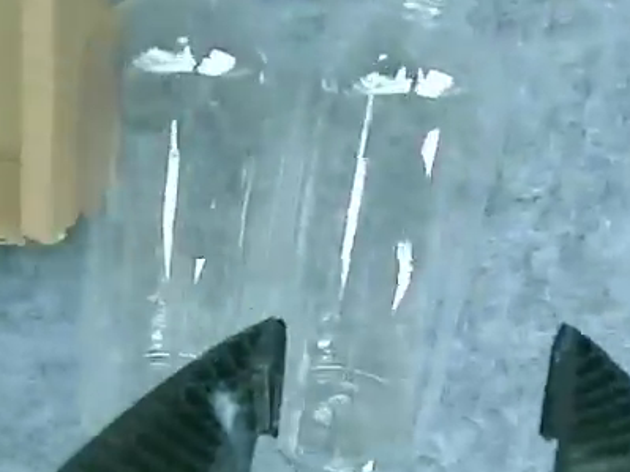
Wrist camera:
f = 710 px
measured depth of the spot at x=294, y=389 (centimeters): 19.5
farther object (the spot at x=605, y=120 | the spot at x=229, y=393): spot at x=605, y=120
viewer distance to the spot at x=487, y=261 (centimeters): 17.7
